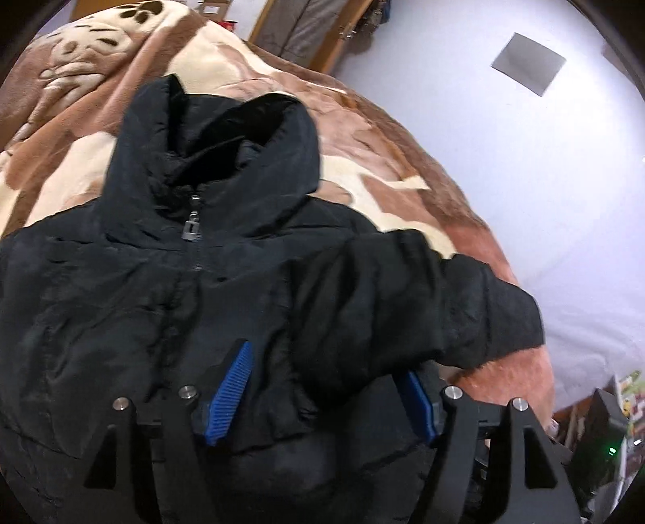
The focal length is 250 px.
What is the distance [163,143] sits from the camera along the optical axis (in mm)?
206

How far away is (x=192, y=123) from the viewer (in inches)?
11.05

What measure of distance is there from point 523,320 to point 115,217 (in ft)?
2.095

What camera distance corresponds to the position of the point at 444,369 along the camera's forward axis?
0.296 metres

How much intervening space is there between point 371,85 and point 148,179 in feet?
7.249

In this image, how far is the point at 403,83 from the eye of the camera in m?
1.363

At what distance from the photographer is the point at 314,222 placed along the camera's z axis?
0.264 meters

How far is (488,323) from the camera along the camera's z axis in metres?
0.281

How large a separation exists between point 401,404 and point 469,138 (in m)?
1.499

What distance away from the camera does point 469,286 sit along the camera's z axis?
0.959 ft

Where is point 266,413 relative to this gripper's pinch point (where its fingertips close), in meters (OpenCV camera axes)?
(-0.035, 0.057, 0.015)

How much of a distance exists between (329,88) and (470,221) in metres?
0.701

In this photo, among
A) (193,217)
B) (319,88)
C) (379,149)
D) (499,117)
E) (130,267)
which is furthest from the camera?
(499,117)

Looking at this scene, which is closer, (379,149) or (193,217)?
(193,217)

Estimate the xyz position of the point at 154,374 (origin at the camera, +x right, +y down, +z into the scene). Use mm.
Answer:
(-106, 63, 125)

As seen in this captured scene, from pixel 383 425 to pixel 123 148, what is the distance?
37.7cm

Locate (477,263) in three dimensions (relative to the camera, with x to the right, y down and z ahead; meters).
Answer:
(0.233, -0.019, 0.310)

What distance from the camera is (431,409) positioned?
0.066 metres

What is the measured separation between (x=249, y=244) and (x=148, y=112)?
20.8cm

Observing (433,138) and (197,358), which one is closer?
(197,358)

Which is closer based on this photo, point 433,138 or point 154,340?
point 154,340

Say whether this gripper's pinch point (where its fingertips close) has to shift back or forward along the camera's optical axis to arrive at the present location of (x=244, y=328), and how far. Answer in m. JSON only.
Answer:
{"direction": "forward", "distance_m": 0.036}

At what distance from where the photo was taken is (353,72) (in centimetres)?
178.2

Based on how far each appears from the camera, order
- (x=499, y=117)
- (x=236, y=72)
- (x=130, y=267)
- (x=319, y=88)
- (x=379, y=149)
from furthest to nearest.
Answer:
(x=499, y=117) → (x=319, y=88) → (x=379, y=149) → (x=236, y=72) → (x=130, y=267)

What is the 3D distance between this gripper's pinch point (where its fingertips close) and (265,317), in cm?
5.8

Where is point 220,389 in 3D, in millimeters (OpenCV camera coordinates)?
(-34, 39, 74)

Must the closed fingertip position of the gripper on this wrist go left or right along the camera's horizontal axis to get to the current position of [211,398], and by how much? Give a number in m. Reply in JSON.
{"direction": "left", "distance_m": 0.034}
